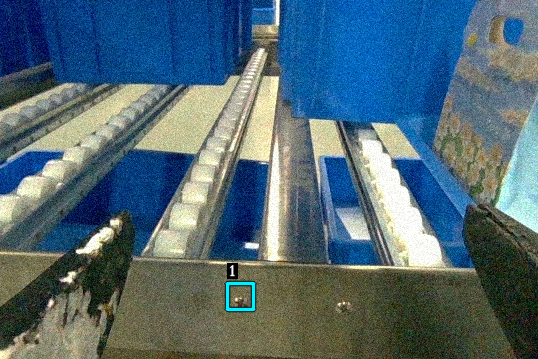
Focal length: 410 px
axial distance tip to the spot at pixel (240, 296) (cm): 7.0
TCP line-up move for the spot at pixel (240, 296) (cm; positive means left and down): (2.3, 12.2)
